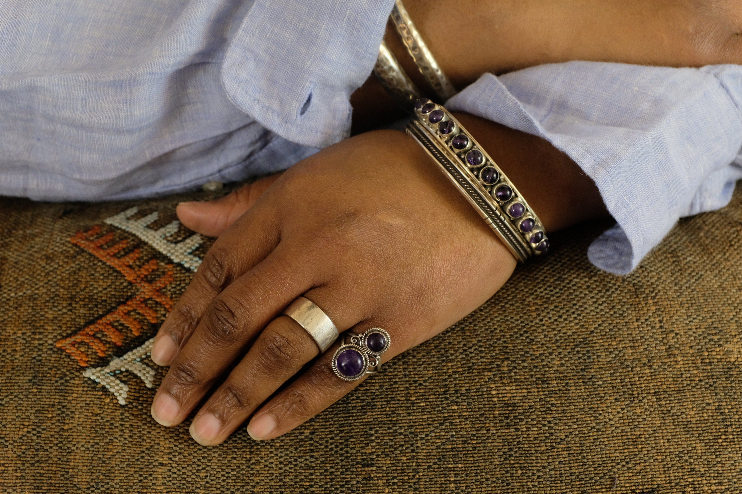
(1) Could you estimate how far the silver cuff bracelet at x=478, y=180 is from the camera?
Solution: The silver cuff bracelet at x=478, y=180 sits about 9.3 in away.
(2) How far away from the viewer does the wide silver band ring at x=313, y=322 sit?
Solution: About 8.8 in from the camera.
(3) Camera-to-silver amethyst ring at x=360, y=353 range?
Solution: About 8.8 in.
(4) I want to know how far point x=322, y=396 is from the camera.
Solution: Roughly 8.9 in from the viewpoint.
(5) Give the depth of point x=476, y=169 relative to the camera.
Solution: 9.3 in from the camera.
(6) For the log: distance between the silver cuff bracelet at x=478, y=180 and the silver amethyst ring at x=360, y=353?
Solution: About 2.8 in.
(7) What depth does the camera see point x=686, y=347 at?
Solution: It's roughly 9.5 in from the lens.
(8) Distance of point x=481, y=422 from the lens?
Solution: Point x=481, y=422 sits about 9.0 in away.
